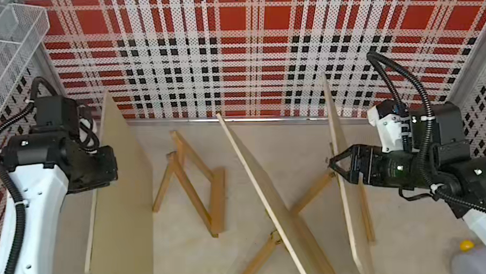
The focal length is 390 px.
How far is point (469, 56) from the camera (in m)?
1.092
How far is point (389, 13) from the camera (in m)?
1.003
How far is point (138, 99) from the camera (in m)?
1.224
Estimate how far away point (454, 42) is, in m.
1.067
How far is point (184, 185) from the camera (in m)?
0.868
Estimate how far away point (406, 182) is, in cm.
60.9
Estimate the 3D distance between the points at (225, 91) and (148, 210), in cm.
43.5
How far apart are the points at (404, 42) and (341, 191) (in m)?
0.608
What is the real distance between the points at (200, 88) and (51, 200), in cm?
75.8
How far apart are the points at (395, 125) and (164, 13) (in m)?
0.648
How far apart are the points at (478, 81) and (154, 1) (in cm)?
90.8
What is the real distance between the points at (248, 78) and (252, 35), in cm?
14.8
